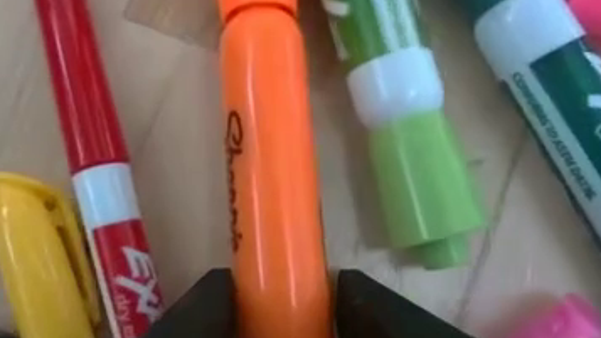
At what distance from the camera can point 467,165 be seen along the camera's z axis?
0.114 metres

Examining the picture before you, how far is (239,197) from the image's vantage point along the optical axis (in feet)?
0.308

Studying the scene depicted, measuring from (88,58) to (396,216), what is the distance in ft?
0.207

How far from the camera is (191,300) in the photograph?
87mm

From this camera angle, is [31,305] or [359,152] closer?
[31,305]

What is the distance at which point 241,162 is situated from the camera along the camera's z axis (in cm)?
9.4

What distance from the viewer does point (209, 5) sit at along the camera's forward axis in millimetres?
113

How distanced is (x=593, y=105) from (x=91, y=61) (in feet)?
0.295

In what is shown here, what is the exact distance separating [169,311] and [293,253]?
0.023 metres

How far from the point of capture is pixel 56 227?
0.310 feet

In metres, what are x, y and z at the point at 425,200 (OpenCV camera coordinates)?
(0.021, 0.006, 0.098)

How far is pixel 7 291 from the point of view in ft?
0.296

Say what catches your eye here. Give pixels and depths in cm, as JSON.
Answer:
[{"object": "orange marker", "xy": [260, 177], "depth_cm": 9.3}]

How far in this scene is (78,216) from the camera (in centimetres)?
10.1

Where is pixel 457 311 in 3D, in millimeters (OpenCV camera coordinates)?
(30, 28, 109)

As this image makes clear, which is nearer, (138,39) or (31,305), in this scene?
(31,305)

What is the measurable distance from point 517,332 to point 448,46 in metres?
0.058

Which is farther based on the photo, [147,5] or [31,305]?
[147,5]
